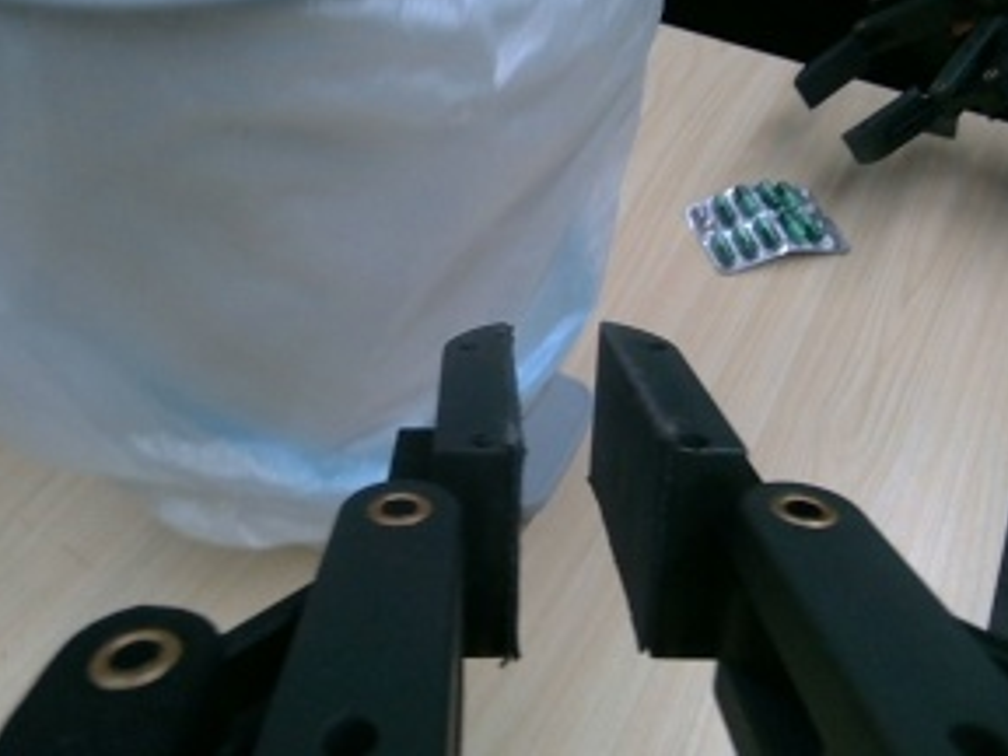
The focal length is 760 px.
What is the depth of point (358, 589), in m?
0.060
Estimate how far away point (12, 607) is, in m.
0.301
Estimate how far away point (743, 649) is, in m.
0.076
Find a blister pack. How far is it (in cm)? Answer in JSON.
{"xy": [764, 229], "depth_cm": 42.0}
